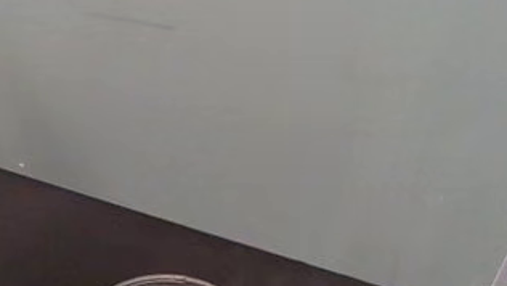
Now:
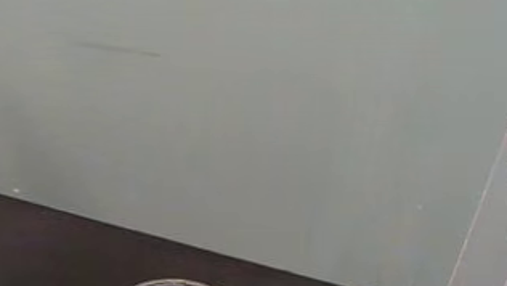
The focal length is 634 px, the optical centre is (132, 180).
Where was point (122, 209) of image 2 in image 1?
[130, 188]
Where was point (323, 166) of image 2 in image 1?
[341, 151]
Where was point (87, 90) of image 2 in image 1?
[97, 63]
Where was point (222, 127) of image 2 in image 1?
[236, 106]
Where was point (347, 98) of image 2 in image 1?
[371, 80]
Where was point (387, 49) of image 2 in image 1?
[417, 28]
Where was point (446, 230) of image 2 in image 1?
[469, 223]
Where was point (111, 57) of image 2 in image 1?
[123, 28]
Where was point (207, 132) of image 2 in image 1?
[221, 111]
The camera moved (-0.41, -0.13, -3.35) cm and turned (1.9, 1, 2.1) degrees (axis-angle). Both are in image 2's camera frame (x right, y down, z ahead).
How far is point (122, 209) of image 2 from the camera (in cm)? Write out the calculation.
Same point in image 1: (130, 188)
Lens distortion: small
With the camera's turn undone = (130, 188) rotated by (-1.9, -1, -2.1) degrees = (120, 209)
Disparity in x = 120 − 122 = -2 px, too small to triangulate
Depth by eye ≈ 96.0 cm
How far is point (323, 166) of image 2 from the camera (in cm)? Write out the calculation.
Same point in image 1: (341, 151)
Lens distortion: small
With the camera's turn undone = (341, 151) rotated by (-1.9, -1, -2.1) degrees = (328, 165)
Disparity in x = 328 − 323 = 5 px, too small to triangulate
Depth by eye ≈ 78.7 cm
